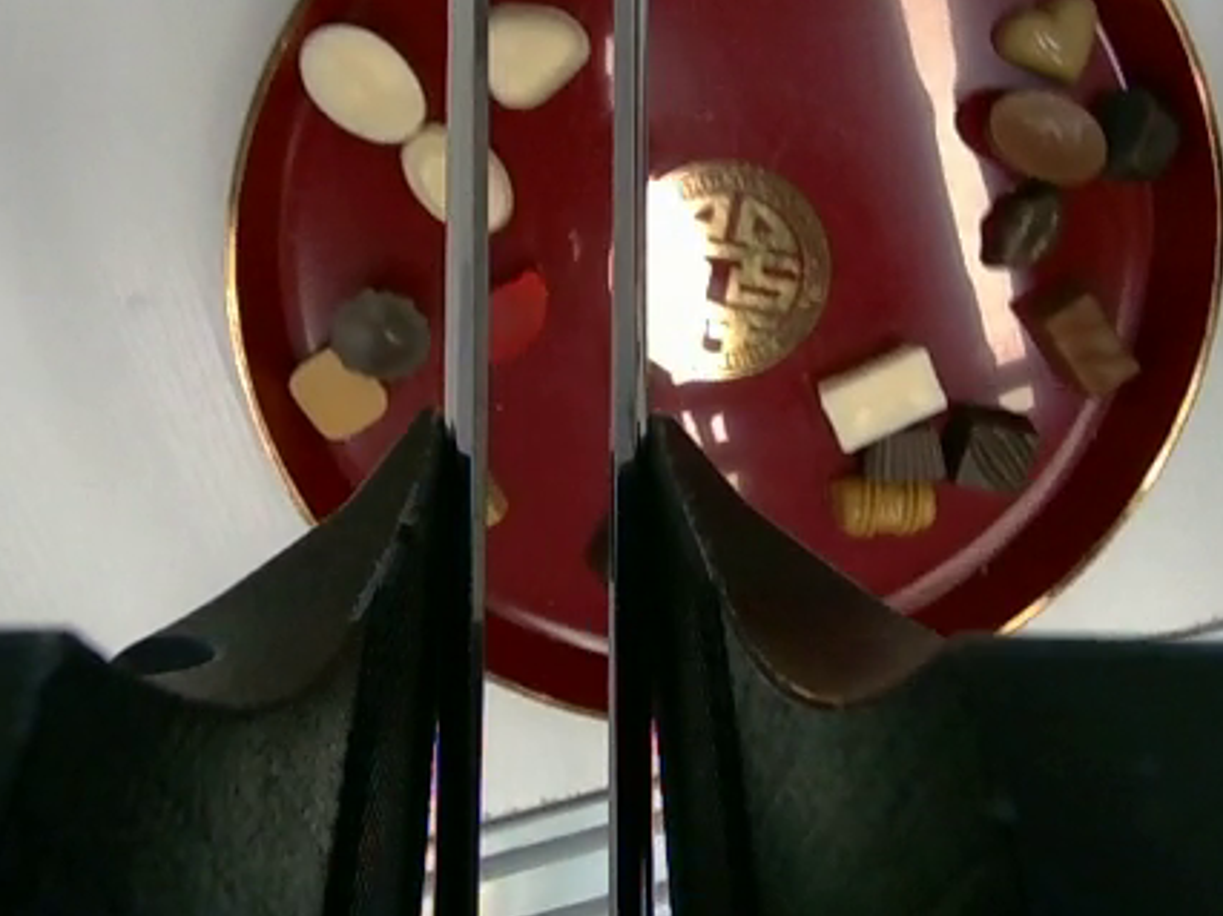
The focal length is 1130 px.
<question>What's the actual width across the gold medallion? I need it in inches.</question>
<answer>About 2.3 inches.</answer>
<question>How long is the small dark chocolate located at <1138, 130> physically? I need it in inches.</question>
<answer>About 1.1 inches.</answer>
